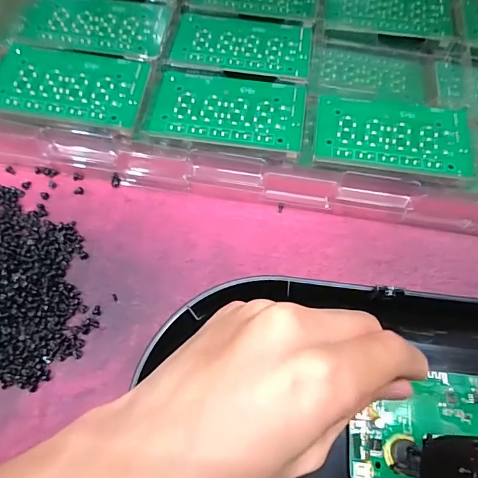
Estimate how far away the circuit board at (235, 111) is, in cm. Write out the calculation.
Edge pixels: (154, 102), (303, 120)
True size ≈ 10.7 cm
Size in the image = sqrt((303 - 154)^2 + (120 - 102)^2) = 150 px
Focal length ≈ 410 px
Depth = focal length * true size / size in the image = 410 * 10.7 / 150 = 29.2 cm
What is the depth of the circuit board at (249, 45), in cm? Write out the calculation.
Edge pixels: (175, 36), (310, 53)
True size ≈ 10.7 cm
Size in the image = sqrt((310 - 175)^2 + (53 - 36)^2) = 136 px
Depth = focal length * true size / size in the image = 410 * 10.7 / 136 = 32.3 cm
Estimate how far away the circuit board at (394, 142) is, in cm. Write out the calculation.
Edge pixels: (316, 126), (472, 146)
True size ≈ 11.1 cm
Size in the image = sqrt((472 - 316)^2 + (146 - 126)^2) = 157 px
Depth = focal length * true size / size in the image = 410 * 11.1 / 157 = 29.0 cm
